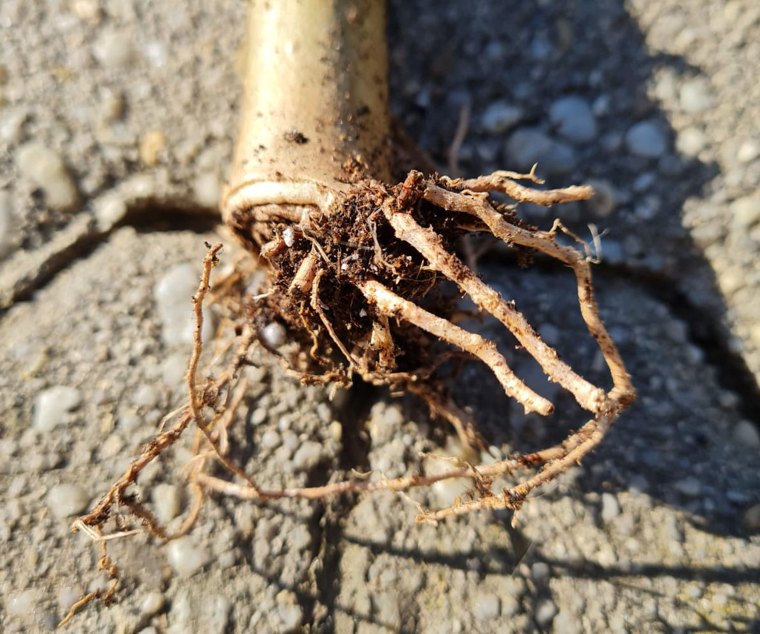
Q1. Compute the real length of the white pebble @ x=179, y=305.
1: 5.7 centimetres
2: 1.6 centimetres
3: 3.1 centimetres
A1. 2

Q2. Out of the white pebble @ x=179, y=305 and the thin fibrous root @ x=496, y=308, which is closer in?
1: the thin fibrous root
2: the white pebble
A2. 1

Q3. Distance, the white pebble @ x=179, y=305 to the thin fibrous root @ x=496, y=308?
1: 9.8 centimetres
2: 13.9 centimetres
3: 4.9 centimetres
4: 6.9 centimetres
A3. 4

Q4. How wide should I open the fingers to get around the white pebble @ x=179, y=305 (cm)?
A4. 1.0 centimetres

